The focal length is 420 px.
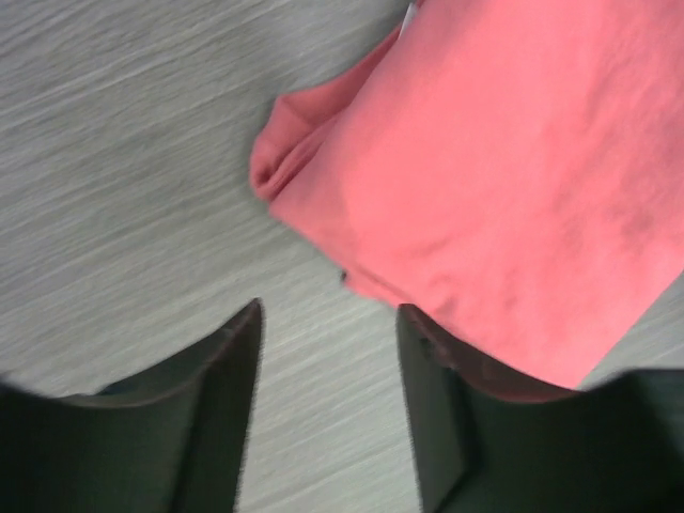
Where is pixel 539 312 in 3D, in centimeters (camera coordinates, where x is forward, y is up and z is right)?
(22.2, -2.9, 10.4)

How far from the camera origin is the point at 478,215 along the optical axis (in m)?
0.21

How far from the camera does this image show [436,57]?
175 millimetres

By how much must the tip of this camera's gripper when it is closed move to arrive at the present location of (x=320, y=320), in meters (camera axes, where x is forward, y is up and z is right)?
(0.094, -0.017, -0.010)

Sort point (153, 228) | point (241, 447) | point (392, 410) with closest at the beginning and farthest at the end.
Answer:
point (241, 447) → point (153, 228) → point (392, 410)

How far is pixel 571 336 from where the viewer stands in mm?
225

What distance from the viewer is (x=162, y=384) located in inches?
3.11

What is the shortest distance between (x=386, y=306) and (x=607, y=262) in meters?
0.12

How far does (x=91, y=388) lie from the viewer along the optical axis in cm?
23.5

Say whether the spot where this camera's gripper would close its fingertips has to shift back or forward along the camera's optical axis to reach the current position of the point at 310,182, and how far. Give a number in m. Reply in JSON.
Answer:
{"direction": "forward", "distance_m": 0.042}

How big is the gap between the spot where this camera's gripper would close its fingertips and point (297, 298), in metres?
0.09

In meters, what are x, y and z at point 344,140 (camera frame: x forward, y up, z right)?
(0.186, 0.053, 0.001)

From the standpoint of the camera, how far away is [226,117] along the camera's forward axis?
20.5cm

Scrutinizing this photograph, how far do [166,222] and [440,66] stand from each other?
15.2 cm

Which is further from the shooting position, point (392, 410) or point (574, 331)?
point (392, 410)

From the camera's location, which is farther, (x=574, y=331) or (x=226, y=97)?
(x=574, y=331)

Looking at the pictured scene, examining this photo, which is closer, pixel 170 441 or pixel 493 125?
pixel 170 441

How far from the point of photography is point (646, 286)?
22.7cm

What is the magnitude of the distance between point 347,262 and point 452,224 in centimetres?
5.7

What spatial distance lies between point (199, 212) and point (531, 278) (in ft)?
0.58

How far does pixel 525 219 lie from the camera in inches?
8.44

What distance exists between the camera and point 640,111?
0.652 feet

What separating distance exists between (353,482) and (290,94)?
245 mm

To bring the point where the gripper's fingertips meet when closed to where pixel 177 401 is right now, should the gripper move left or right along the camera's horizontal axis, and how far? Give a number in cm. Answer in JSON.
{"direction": "left", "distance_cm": 2.4}

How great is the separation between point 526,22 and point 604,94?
53mm

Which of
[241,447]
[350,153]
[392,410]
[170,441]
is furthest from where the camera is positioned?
[392,410]

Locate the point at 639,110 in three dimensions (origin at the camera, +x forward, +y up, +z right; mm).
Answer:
(198, 71, 142)
